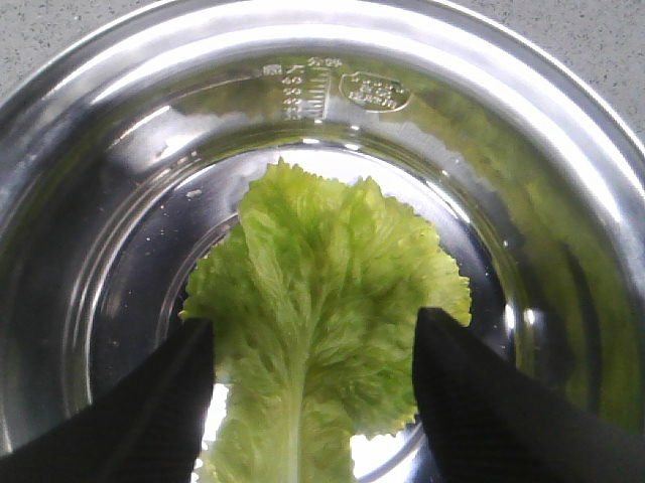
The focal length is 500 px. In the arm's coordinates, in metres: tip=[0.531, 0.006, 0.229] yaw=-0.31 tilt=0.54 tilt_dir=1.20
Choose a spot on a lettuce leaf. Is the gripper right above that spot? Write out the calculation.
Lettuce leaf: pixel (312, 291)
Spot straight below the gripper: (299, 328)
Error right in the image ≈ 0.006 m
Error up in the image ≈ 0.014 m
Image right, in the arm's axes = (cos(yaw), sin(yaw)) = (cos(-0.31), sin(-0.31)) = (0.952, -0.305)
Image up, in the arm's axes = (-sin(yaw), cos(yaw)) = (0.305, 0.952)
Move = error right · image right + error up · image up = 0.006 · (0.952, -0.305) + 0.014 · (0.305, 0.952) = (0.010, 0.011) m
Goal = tip + move = (0.531, 0.006) + (0.010, 0.011) = (0.541, 0.017) m
Length of the move = √(0.010² + 0.011²) = 0.015 m
Lined up (within 0.02 m)? 0.015 < 0.02, so yes
